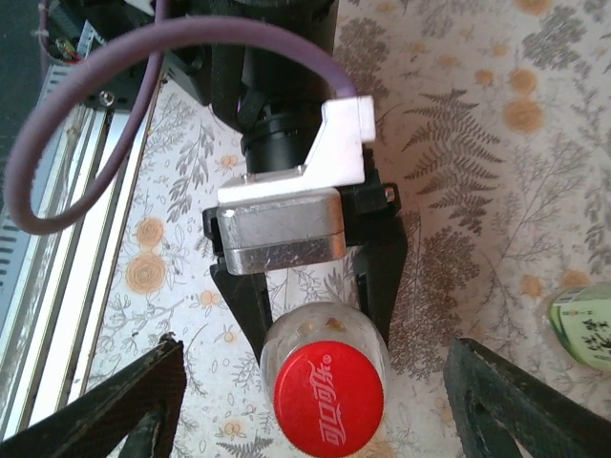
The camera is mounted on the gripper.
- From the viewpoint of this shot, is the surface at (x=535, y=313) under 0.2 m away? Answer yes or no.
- no
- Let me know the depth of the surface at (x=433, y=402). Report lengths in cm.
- 32 cm
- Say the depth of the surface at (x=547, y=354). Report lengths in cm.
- 33 cm
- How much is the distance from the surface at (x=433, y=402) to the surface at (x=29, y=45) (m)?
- 0.56 m
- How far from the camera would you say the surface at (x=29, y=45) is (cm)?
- 42 cm
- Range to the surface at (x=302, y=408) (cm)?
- 10 cm
